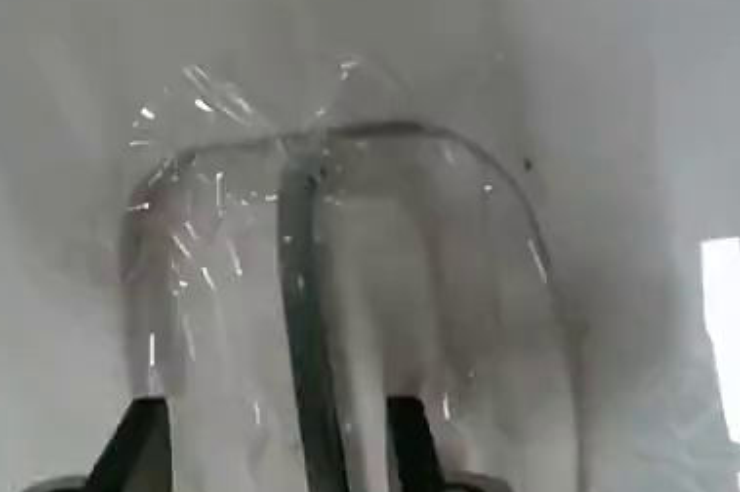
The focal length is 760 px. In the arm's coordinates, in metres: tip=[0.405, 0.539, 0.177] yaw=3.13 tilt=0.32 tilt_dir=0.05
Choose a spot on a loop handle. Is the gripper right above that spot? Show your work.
Loop handle: pixel (317, 395)
Spot straight below the gripper: (316, 382)
Gap right in the image ≈ 0.000 m
Gap up in the image ≈ -0.003 m
Image right, in the arm's axes = (cos(yaw), sin(yaw)) = (cos(3.13), sin(3.13)) = (-1.000, 0.012)
Image up, in the arm's axes = (-sin(yaw), cos(yaw)) = (-0.012, -1.000)
Move = gap right * image right + gap up * image up = 0.000 * (-1.000, 0.012) + (-0.003) * (-0.012, -1.000) = (0.000, 0.003) m
Goal = tip + move = (0.405, 0.539) + (0.000, 0.003) = (0.405, 0.542) m
Distance to move = sqrt(0.000^2 + 0.003^2) = 0.003 m
Lined up (within 0.02 m)? 0.003 < 0.02, so yes
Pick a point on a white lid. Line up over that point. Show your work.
White lid: pixel (30, 122)
Spot straight below the gripper: (316, 382)
Gap right in the image ≈ -0.079 m
Gap up in the image ≈ 0.059 m
Image right, in the arm's axes = (cos(yaw), sin(yaw)) = (cos(3.13), sin(3.13)) = (-1.000, 0.012)
Image up, in the arm's axes = (-sin(yaw), cos(yaw)) = (-0.012, -1.000)
Move = gap right * image right + gap up * image up = -0.079 * (-1.000, 0.012) + 0.059 * (-0.012, -1.000) = (0.078, -0.060) m
Goal = tip + move = (0.405, 0.539) + (0.078, -0.060) = (0.483, 0.479) m
Distance to move = sqrt(0.078^2 + (-0.060)^2) = 0.098 m
Lined up before the move (within 0.02 m)? 0.098 >= 0.02, so no
